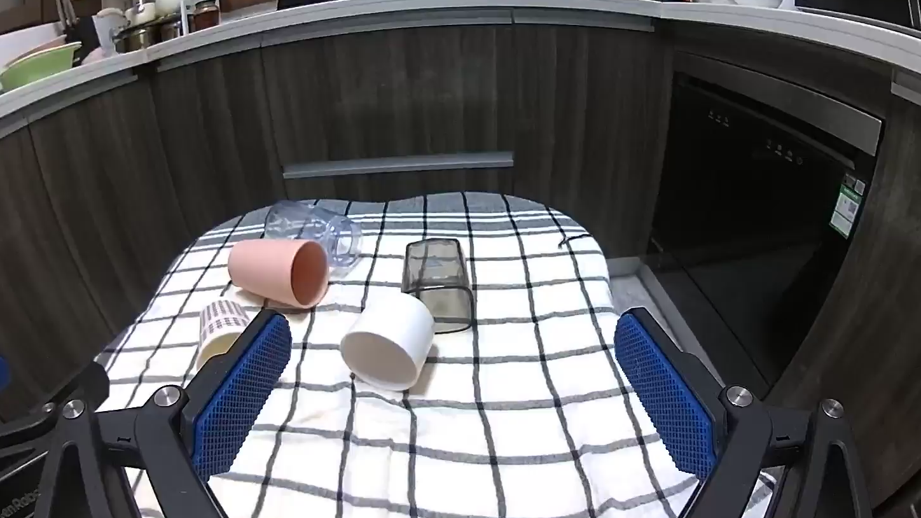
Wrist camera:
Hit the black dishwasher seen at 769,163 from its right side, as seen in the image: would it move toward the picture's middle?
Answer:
yes
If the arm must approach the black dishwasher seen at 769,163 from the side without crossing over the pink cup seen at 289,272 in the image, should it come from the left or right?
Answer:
right
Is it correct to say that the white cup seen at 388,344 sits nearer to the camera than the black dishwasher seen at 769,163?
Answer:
yes
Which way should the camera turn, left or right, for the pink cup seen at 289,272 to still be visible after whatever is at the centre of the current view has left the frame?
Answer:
left
